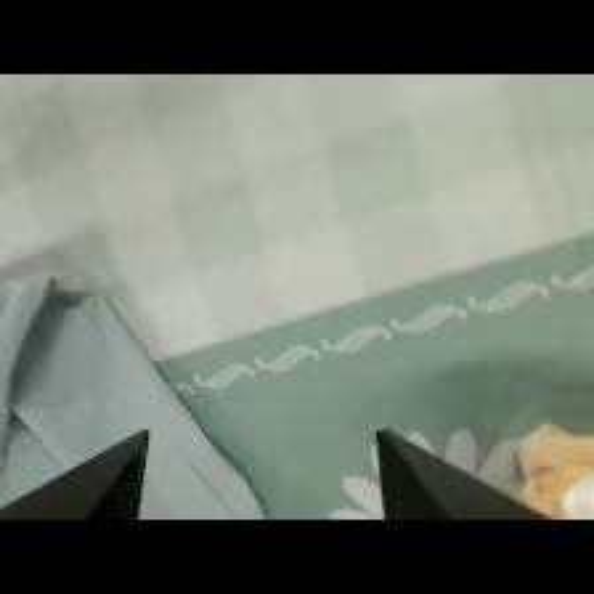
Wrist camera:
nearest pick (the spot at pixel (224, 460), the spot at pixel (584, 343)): the spot at pixel (584, 343)
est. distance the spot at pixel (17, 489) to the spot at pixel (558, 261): 32.9 cm
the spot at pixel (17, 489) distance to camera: 37.7 cm
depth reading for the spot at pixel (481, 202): 28.4 cm
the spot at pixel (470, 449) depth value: 30.0 cm
